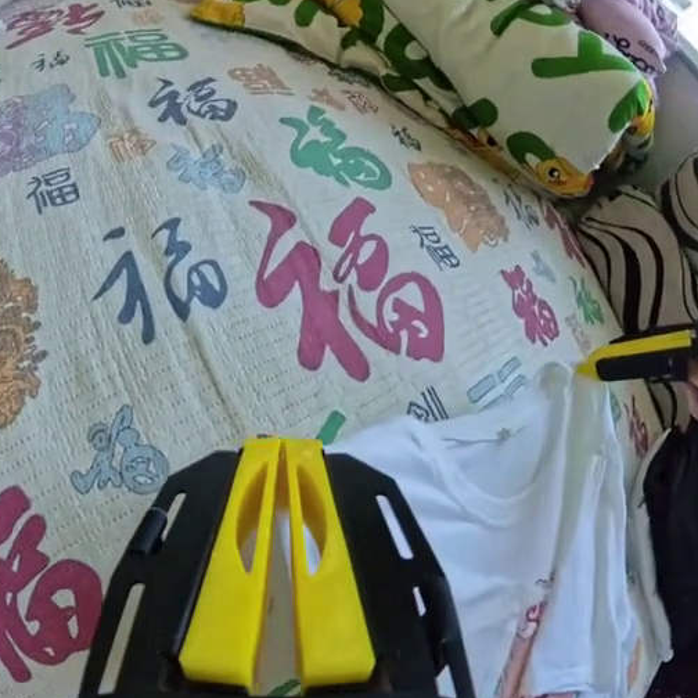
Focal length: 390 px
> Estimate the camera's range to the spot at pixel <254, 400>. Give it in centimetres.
Approximately 28.5 cm.
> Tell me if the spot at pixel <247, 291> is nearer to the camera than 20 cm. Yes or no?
No.
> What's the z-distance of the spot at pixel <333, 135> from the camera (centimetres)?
Approximately 49.5 cm.
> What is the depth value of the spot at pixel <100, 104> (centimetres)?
Approximately 35.6 cm.
